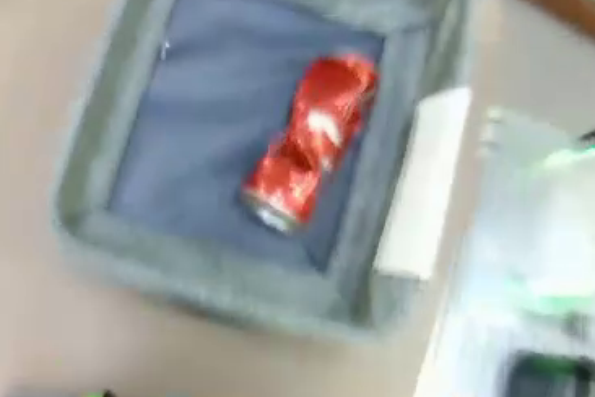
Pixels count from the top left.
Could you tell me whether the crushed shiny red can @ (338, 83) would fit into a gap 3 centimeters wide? no
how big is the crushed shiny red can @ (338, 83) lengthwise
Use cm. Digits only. 13.3
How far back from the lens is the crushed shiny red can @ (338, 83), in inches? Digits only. 15.0
